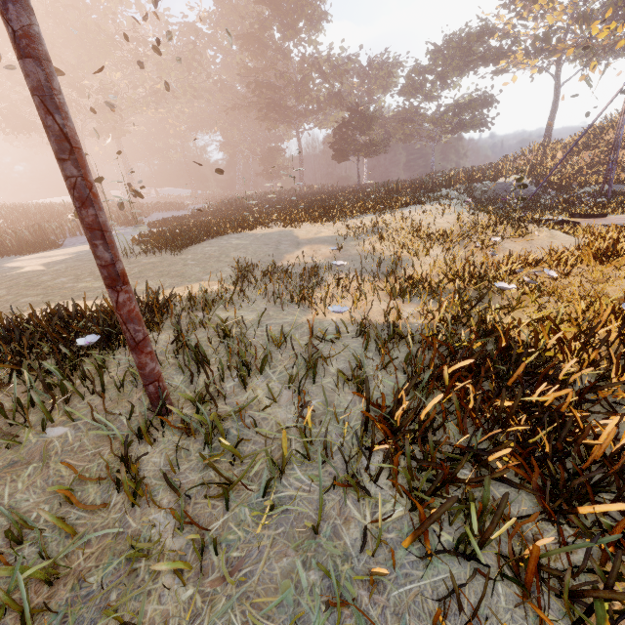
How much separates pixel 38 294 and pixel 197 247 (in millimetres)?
4706

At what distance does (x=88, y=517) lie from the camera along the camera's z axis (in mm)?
1922

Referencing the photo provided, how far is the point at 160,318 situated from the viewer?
4.40m

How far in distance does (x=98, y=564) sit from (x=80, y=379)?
1.84 metres

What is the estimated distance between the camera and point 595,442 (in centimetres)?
210

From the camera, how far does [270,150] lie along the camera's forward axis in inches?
2152

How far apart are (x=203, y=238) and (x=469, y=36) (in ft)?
167

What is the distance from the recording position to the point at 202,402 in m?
2.75

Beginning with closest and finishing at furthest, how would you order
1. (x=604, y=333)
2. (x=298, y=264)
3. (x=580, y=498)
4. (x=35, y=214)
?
1. (x=580, y=498)
2. (x=604, y=333)
3. (x=298, y=264)
4. (x=35, y=214)

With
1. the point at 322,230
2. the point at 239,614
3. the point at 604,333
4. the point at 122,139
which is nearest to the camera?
the point at 239,614

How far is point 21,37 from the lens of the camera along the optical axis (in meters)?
1.68

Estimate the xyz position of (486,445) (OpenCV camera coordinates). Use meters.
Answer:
(1.31, 1.00, 2.34)

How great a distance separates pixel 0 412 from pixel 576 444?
169 inches

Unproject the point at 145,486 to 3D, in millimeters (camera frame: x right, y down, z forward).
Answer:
(-1029, 1077, 1931)

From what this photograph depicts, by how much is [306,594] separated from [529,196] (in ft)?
73.9

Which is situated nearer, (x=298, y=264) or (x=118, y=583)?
(x=118, y=583)

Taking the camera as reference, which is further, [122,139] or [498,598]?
[122,139]

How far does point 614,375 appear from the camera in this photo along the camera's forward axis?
3.04 meters

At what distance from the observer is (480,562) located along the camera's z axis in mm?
1451

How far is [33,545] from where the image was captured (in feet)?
5.90

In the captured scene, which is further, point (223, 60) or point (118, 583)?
point (223, 60)

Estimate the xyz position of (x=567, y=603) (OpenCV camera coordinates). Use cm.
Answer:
(114, 129, 139)

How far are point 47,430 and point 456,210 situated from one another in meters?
13.0
